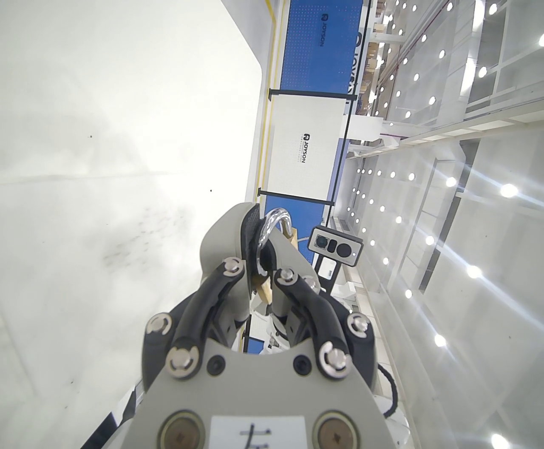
Operator: Tell me how far into the scene the surface at (134, 311) sits, measured from the camera. (Unit: meters)
Robot: 0.267 m
Operator: Please determine how far apart the surface at (339, 44) and the surface at (348, 18) are. (Unit: meters)
Robot: 0.272 m
Operator: How much depth separates the surface at (140, 184) from the surface at (348, 18)? (Unit: meters)
Robot: 1.934 m
Operator: Depth estimate for the surface at (101, 389), please. (Unit: meters)
Robot: 0.238 m
Operator: Measure how far the surface at (472, 135) and the surface at (140, 184) are from each other. (Unit: meters)
Robot: 6.257 m
